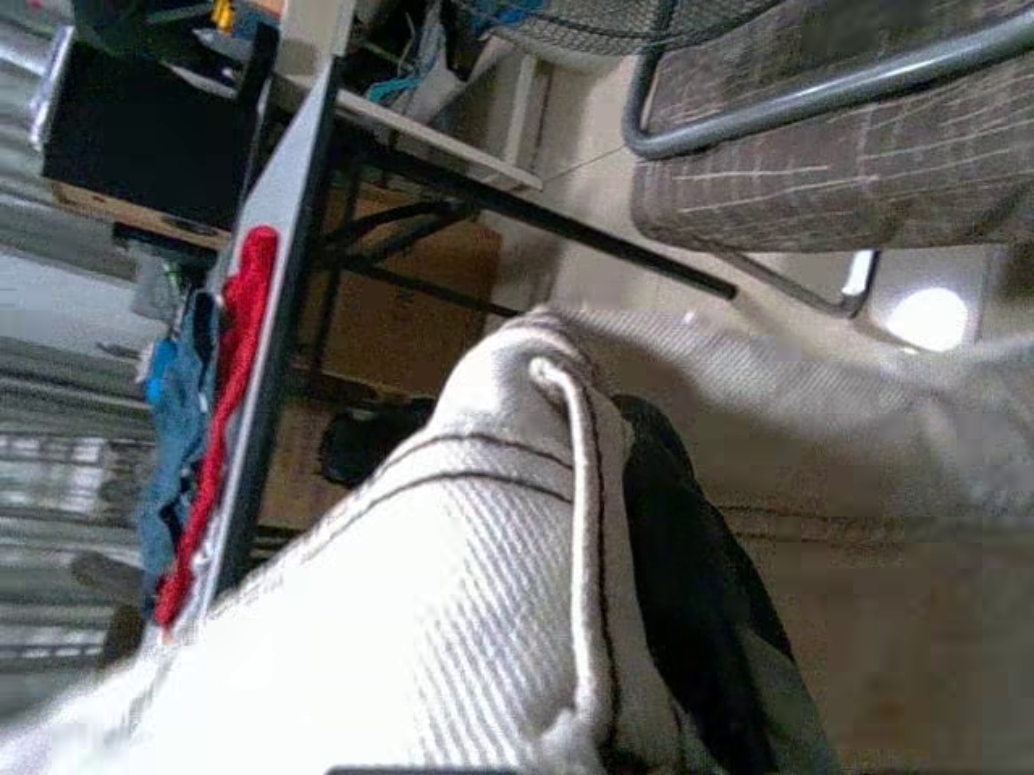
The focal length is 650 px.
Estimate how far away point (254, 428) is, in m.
0.676
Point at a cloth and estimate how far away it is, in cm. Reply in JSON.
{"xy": [246, 291], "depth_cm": 74.0}
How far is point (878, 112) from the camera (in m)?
0.438
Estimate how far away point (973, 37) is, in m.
0.375
